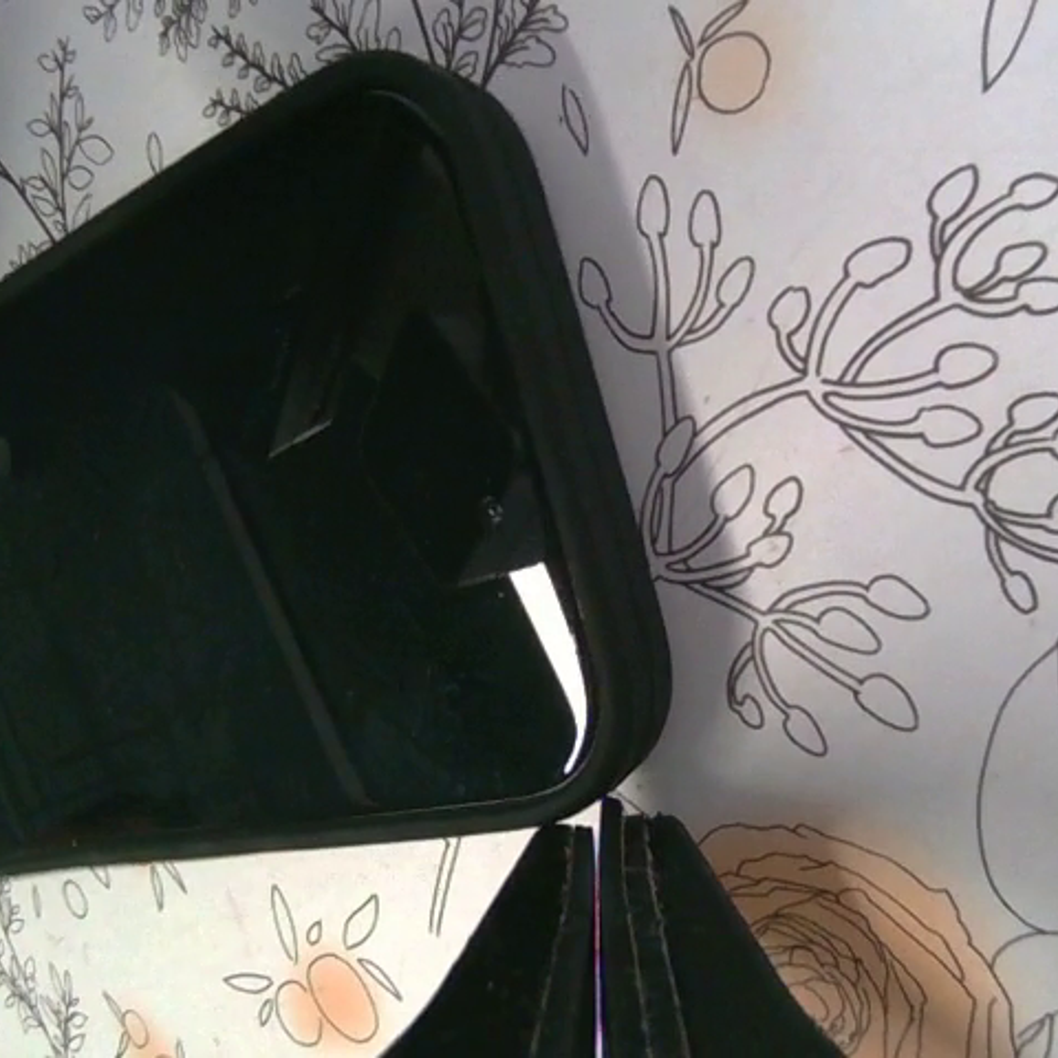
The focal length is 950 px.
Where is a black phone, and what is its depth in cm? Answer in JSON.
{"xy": [212, 574], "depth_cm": 11.8}
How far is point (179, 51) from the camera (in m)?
0.113
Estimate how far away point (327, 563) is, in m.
0.109
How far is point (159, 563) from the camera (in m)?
0.122
